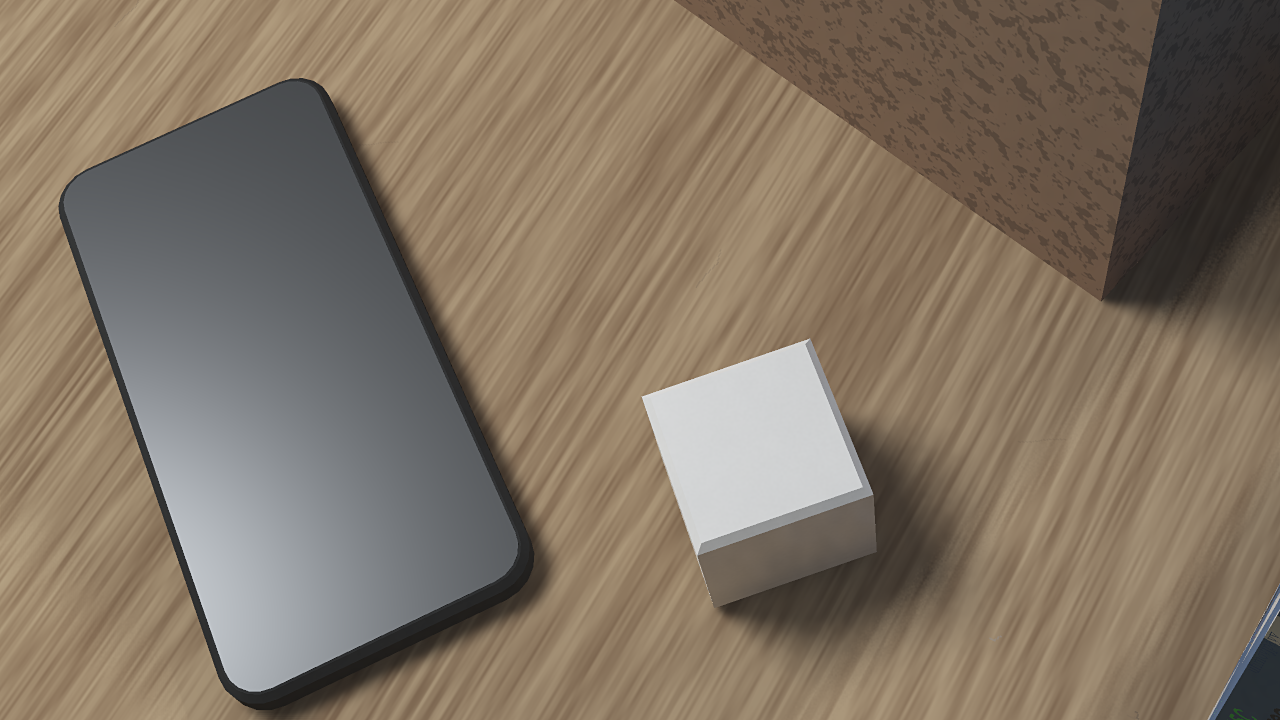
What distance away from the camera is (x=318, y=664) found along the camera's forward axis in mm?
355

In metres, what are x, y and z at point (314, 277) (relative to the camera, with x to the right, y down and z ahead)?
(-0.072, -0.018, 0.394)

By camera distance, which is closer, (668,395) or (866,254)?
(668,395)

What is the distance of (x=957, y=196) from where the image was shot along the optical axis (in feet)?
1.274

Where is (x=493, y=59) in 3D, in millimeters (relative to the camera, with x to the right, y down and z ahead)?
(-35, -71, 423)

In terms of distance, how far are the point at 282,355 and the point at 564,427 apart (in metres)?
0.064

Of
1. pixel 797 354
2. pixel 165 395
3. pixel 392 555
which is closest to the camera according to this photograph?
pixel 797 354

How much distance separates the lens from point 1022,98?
0.337 meters

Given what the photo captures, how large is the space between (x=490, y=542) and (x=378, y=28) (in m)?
0.141

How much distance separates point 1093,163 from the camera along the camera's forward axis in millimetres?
335

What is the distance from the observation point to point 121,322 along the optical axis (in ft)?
1.299

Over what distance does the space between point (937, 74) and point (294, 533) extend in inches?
6.32

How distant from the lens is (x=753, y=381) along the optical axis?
340mm

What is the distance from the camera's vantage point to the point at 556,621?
36.1 centimetres

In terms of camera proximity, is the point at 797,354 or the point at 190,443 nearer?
the point at 797,354

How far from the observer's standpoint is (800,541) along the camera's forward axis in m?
0.338

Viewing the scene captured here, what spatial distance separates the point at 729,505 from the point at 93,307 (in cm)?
16.1
